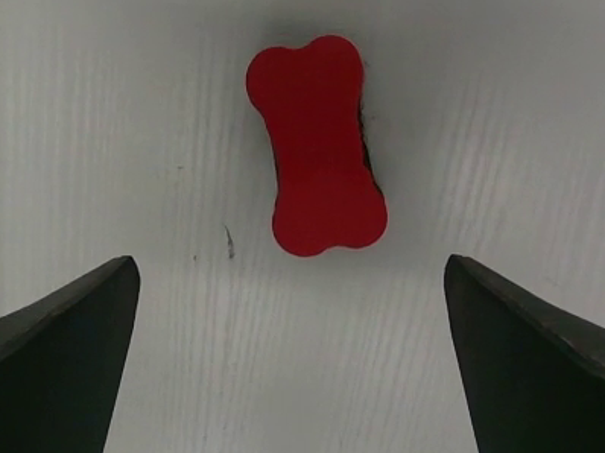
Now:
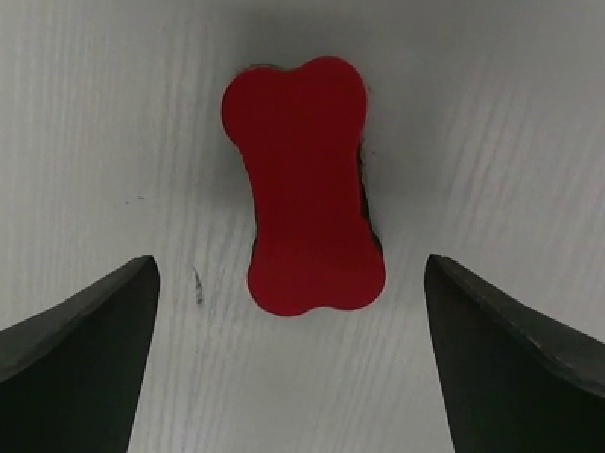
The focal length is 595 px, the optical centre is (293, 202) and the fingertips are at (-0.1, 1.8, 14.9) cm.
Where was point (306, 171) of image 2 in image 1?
[316, 128]
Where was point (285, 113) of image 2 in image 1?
[296, 82]
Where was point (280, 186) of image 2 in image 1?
[296, 141]
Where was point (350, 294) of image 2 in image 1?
[358, 234]
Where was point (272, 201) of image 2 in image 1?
[289, 156]
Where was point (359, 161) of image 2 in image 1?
[360, 123]
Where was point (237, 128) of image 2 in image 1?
[258, 97]
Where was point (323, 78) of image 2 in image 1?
[325, 53]
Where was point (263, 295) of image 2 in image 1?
[286, 239]
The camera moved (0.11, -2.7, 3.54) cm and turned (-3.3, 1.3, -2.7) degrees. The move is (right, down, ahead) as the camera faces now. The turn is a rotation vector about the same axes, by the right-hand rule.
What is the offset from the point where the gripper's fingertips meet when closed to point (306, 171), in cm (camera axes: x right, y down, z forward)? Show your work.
Match in image 1: (316, 128)
Lens distortion: small
Without the rotation = (316, 128) rotated by (3.3, -1.3, 2.7) degrees = (307, 94)
Parallax in y = 94 − 171 = -77 px
Pixels from centre = 94 − 202 = -108 px
Depth = (focal length × move down − pixels from centre × move ahead) ÷ parallax = (595 × (-2.7) − (-108) × 3.54) ÷ (-77) = (-1606.5 − (-382.32)) ÷ (-77) = -1224.18 ÷ (-77) = 15.9 cm
Right of the camera = (x − centre x) × depth ÷ focal length = (306 − 293) × 15.9 ÷ 595 = 0.3 cm
Down from the camera = (y − centre y) × depth ÷ focal length = (171 − 202) × 15.9 ÷ 595 = -0.8 cm
From the fingertips = (right, down, depth) − fingertips = (0.3, -0.8, 15.9) − (-0.1, 1.8, 14.9) = (0.4, -2.6, 1.0) cm
Is that point where the fingertips would close? no
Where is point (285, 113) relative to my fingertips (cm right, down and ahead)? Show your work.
Match in image 1: (296, 82)
Lens distortion: small
Without the rotation = (296, 82) rotated by (3.3, -1.3, 2.7) degrees = (289, 46)
Parallax in y = 46 − 113 = -67 px
Pixels from centre = 46 − 202 = -156 px
Depth = (focal length × move down − pixels from centre × move ahead) ÷ parallax = (595 × (-2.7) − (-156) × 3.54) ÷ (-67) = (-1606.5 − (-552.24)) ÷ (-67) = -1054.26 ÷ (-67) = 15.7 cm
Right of the camera = (x − centre x) × depth ÷ focal length = (285 − 293) × 15.7 ÷ 595 = -0.2 cm
Down from the camera = (y − centre y) × depth ÷ focal length = (113 − 202) × 15.7 ÷ 595 = -2.3 cm
From the fingertips = (right, down, depth) − fingertips = (-0.2, -2.3, 15.7) − (-0.1, 1.8, 14.9) = (-0.1, -4.1, 0.8) cm
Is that point where the fingertips would close? no
